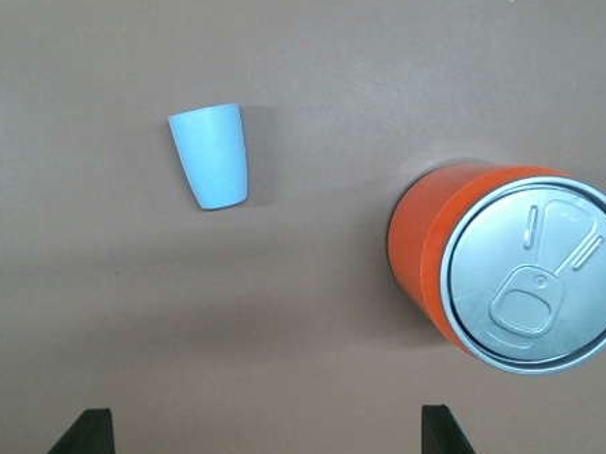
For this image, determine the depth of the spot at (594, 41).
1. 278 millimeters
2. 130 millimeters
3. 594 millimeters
3
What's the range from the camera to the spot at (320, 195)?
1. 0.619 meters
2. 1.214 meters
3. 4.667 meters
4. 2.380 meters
1
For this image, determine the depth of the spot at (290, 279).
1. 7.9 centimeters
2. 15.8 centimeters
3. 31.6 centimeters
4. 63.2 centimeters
4
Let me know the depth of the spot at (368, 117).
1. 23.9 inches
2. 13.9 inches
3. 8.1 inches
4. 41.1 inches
1
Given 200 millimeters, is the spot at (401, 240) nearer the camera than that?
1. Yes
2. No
2
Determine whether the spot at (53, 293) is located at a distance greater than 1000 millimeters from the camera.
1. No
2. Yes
1
